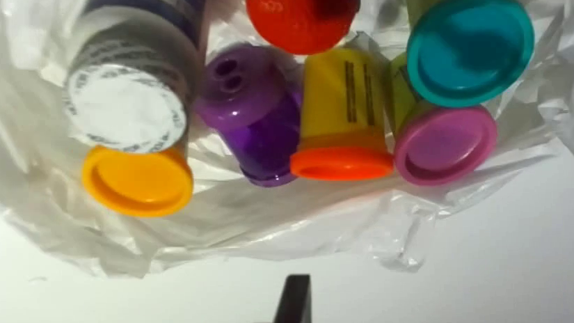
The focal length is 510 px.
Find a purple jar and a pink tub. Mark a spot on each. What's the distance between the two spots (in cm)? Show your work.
Purple jar: pixel (254, 126), depth ≈ 24.4 cm
Pink tub: pixel (444, 147), depth ≈ 24.2 cm
Gap across the image ≈ 9.1 cm
Depth gap = 24.4 - 24.2 = 0.2 cm
Straight-line distance = √(gap across the image² + depth gap²) = √(9.1² + 0.2²) = 9.1 cm
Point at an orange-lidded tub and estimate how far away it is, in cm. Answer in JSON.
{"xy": [344, 99], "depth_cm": 23.6}
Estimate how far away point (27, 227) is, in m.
0.247
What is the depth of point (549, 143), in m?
0.238
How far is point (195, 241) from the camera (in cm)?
30.4
